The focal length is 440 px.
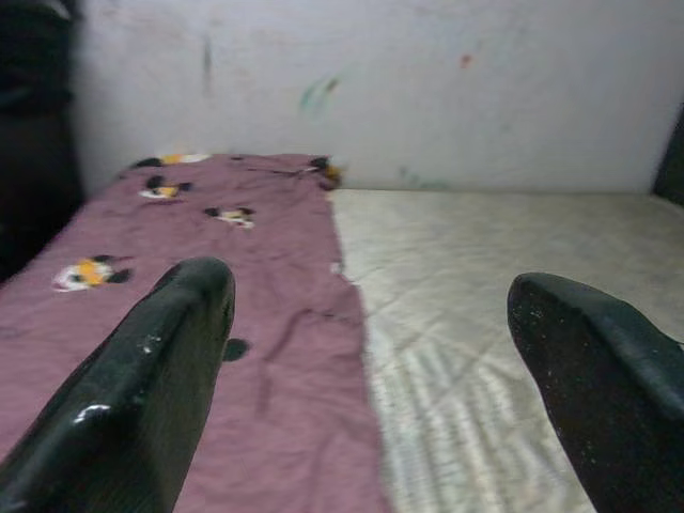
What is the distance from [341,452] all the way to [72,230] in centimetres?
78.0

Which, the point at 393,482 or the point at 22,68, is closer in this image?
the point at 393,482

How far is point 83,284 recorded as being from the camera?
76.3 centimetres

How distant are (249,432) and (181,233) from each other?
0.555 meters

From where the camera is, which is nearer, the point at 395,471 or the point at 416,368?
the point at 395,471

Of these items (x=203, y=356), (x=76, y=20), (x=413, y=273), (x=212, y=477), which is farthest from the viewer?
(x=76, y=20)

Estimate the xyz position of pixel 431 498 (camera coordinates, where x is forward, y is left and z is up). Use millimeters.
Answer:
(465, -93, -265)

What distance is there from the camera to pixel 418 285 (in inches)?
33.47

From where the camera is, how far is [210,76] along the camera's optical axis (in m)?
1.182

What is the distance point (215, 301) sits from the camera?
0.288ft

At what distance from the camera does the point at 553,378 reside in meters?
0.084

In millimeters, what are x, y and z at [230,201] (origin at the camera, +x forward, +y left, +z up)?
(1082, 288, 133)

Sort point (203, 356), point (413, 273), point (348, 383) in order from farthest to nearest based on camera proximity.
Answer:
point (413, 273)
point (348, 383)
point (203, 356)

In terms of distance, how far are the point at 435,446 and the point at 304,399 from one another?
17.1 centimetres

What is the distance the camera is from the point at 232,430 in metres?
0.506

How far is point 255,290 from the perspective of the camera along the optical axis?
2.511ft

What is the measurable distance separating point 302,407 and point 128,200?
2.509 ft

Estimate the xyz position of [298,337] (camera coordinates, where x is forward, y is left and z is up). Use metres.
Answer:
(0.660, 0.071, -0.126)

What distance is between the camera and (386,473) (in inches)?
19.31

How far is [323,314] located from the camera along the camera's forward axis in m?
0.717

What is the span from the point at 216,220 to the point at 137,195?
0.246 metres

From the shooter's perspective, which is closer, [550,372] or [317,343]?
[550,372]

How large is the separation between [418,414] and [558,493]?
177mm
